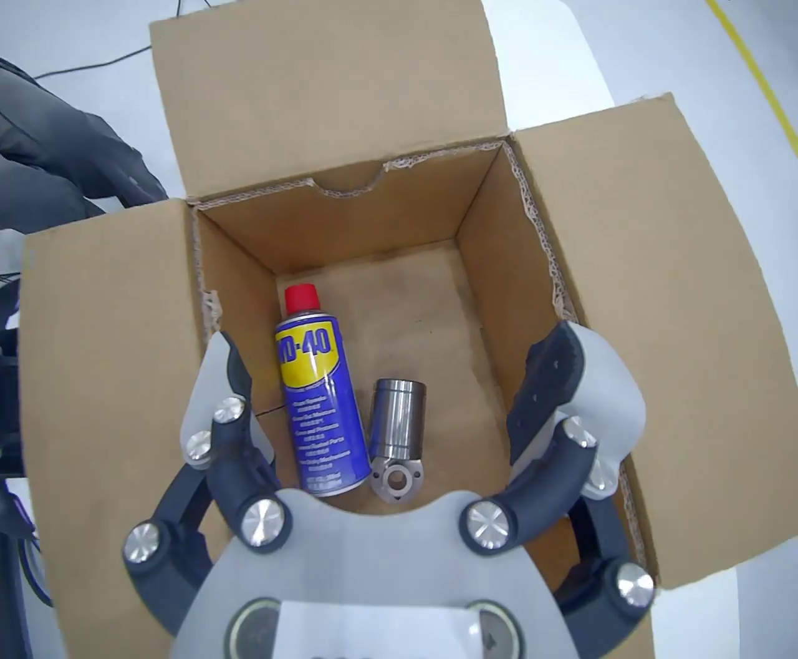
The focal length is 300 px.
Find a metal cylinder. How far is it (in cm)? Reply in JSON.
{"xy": [399, 425], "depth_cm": 27.1}
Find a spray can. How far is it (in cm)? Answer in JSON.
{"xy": [322, 398], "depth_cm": 26.2}
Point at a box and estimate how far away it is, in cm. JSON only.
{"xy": [373, 205], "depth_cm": 25.1}
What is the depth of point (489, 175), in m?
0.24
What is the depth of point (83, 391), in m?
0.17
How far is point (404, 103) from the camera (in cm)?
19.5
